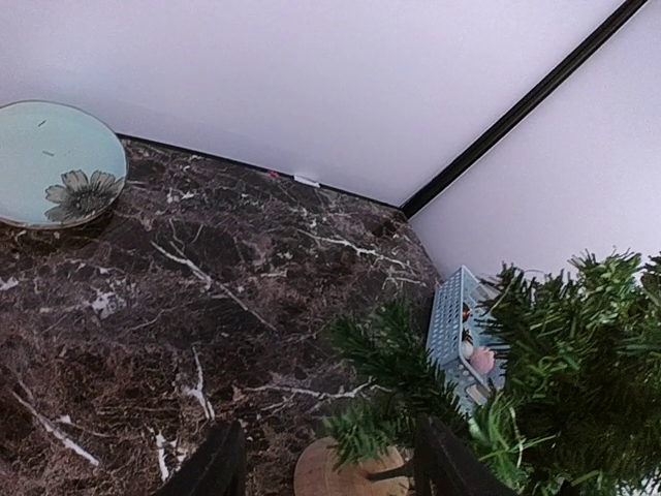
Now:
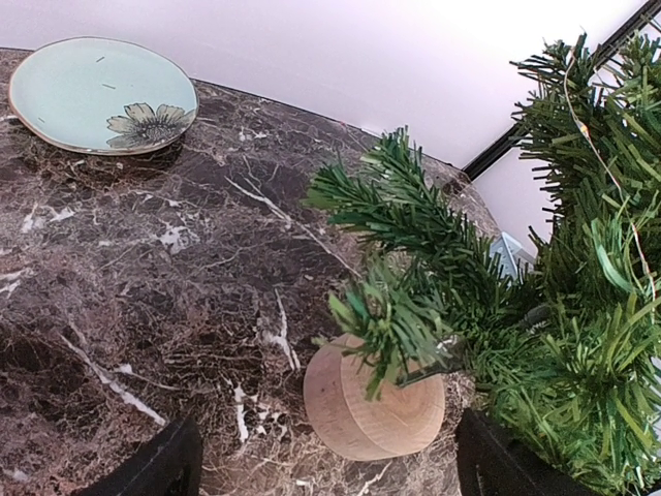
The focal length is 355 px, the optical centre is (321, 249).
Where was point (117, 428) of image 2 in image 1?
[60, 468]
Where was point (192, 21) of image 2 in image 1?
[126, 83]
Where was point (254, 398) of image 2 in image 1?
[173, 443]
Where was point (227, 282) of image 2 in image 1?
[150, 342]
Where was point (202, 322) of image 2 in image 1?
[128, 379]
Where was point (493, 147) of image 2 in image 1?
[429, 185]
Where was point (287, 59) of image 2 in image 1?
[218, 115]
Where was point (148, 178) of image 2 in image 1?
[81, 246]
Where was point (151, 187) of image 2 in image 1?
[84, 255]
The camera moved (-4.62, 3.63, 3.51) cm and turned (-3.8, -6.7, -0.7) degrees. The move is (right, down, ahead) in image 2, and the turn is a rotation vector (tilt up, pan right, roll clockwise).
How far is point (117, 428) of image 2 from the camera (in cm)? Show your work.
Same point in image 1: (60, 468)
Lens distortion: too large to triangulate
Depth by eye ≈ 16.7 cm
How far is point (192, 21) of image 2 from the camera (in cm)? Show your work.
Same point in image 1: (126, 83)
Lens distortion: too large to triangulate
Depth by eye ≈ 35.5 cm
